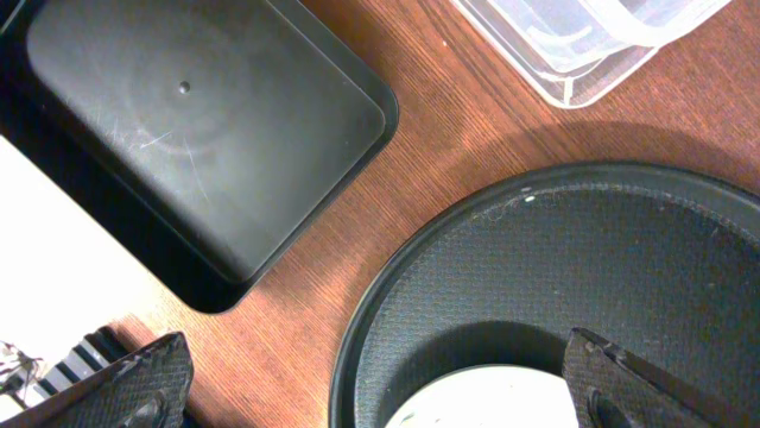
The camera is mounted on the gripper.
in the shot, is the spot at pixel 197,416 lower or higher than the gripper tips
lower
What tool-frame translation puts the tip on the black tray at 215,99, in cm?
11.6 cm to the left, then 2.7 cm up, then 20.7 cm forward
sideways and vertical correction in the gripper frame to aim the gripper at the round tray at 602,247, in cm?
15.3 cm to the right, then 6.4 cm down
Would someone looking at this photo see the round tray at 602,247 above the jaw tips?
yes
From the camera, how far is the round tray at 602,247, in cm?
26.4 cm
